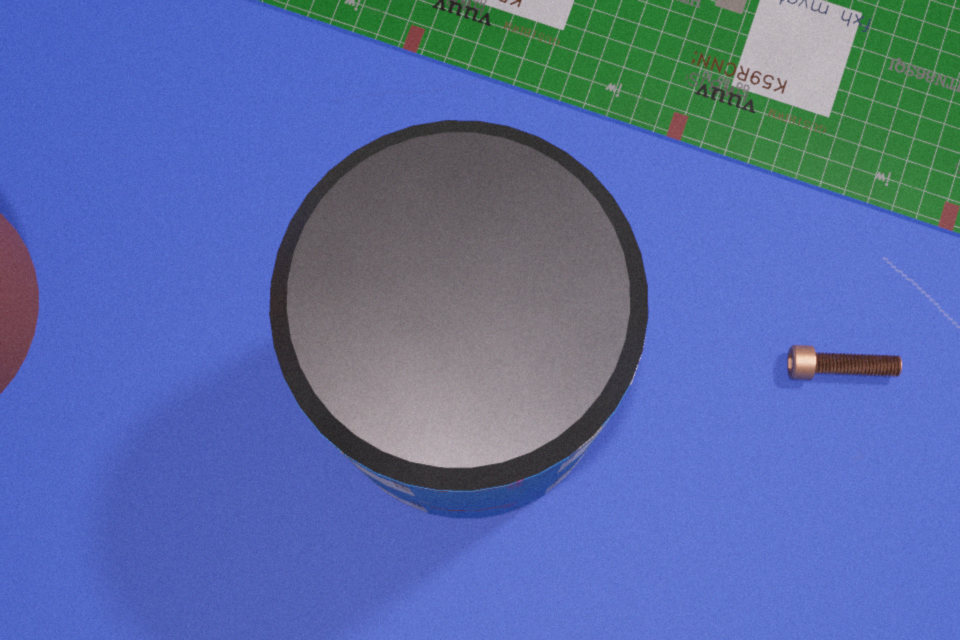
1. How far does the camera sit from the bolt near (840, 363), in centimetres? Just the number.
35.6
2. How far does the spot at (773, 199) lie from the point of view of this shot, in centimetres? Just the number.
37.3
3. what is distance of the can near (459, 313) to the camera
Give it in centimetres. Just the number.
25.5
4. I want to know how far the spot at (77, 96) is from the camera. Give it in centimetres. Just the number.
38.0
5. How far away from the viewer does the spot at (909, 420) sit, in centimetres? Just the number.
36.1
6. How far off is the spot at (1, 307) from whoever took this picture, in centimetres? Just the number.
34.1
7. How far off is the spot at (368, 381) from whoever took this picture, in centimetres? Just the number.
25.2
